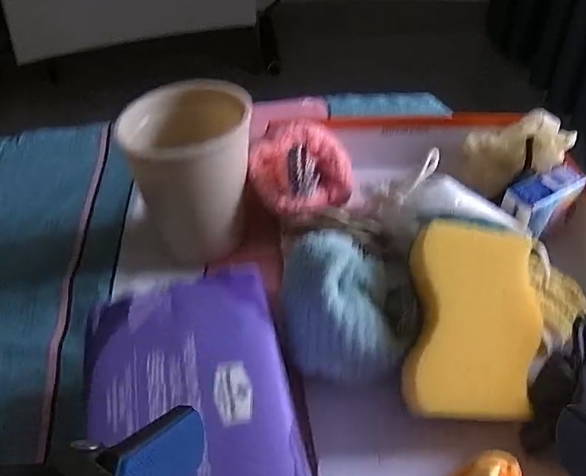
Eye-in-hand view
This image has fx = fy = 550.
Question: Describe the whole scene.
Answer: A cluttered tray with an orange-red rim holds a yellow sponge, soft pink and light blue yarn-like items, a small blue and white box and other odds and ends. A beige cup and a purple package are on the left, beside a teal striped cloth. The floor behind is dark, and blue-tipped gripper fingers show at the bottom left and right edges.

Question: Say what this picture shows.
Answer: A beige cup, a purple package, a yellow sponge, knitted or yarn-like items and other small objects are gathered on and around a tray with an orange-red rim.

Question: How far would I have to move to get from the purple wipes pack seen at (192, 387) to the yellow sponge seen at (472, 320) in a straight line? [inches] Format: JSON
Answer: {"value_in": 5.4}

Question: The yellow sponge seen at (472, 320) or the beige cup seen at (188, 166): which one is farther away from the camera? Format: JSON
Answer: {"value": "beige cup"}

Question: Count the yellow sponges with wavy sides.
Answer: There is one.

